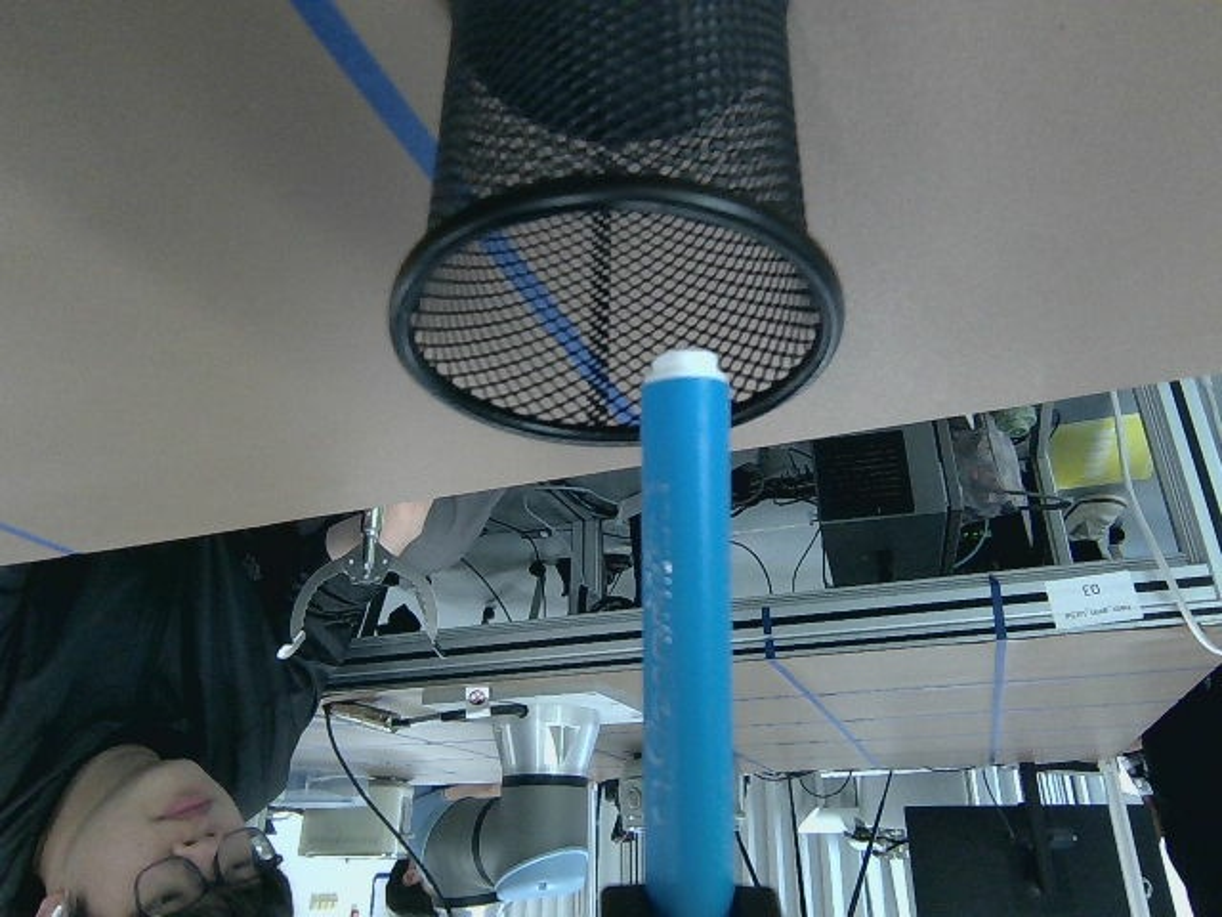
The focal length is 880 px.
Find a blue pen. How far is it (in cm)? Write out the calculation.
Location: (688, 650)
Edges: (641, 633), (731, 632)
Span in the image = sqrt((731 - 641)**2 + (633 - 632)**2) = 90 px
Actual span ~ 1.4 cm
Distance = focal length * actual span / span in the image = 880 * 1.4 / 90 = 13.7 cm
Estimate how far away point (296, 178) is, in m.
0.273
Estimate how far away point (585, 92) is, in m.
0.165
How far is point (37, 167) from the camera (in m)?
0.267
